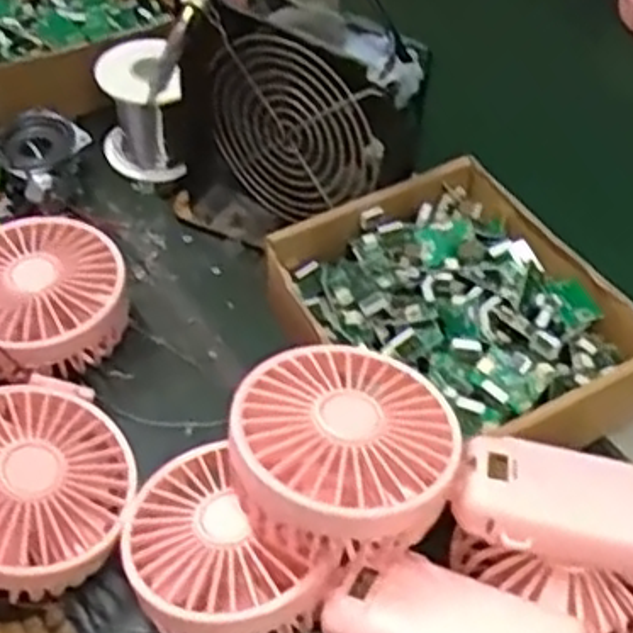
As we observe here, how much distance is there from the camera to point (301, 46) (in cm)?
48.6

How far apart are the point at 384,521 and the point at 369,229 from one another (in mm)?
207

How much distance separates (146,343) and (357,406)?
0.17 m

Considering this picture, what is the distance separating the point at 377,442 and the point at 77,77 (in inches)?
14.18

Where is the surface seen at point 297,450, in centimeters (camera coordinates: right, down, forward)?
(-0.7, 5.0, 35.6)

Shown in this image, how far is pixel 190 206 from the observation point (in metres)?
0.58

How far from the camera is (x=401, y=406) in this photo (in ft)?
1.26

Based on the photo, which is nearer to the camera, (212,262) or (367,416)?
(367,416)

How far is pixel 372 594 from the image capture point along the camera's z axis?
369 mm

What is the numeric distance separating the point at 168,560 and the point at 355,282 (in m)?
0.17

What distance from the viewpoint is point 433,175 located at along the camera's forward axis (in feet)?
1.74

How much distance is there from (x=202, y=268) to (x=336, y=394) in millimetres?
200

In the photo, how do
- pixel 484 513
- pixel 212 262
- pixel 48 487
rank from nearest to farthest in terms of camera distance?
pixel 484 513
pixel 48 487
pixel 212 262

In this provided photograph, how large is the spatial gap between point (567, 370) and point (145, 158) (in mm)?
298

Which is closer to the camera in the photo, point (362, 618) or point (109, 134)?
point (362, 618)

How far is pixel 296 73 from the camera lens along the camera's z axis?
51.6cm

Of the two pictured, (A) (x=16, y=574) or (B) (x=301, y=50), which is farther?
(B) (x=301, y=50)

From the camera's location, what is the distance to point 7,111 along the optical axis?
0.62 m

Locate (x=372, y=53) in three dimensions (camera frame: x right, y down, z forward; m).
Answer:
(0.029, -0.134, 0.489)

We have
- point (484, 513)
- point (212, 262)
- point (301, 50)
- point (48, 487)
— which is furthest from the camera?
point (212, 262)

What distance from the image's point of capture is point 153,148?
59.4 centimetres

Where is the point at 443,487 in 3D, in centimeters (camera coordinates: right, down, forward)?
(4.7, 6.4, 35.9)

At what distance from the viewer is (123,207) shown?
1.902 feet
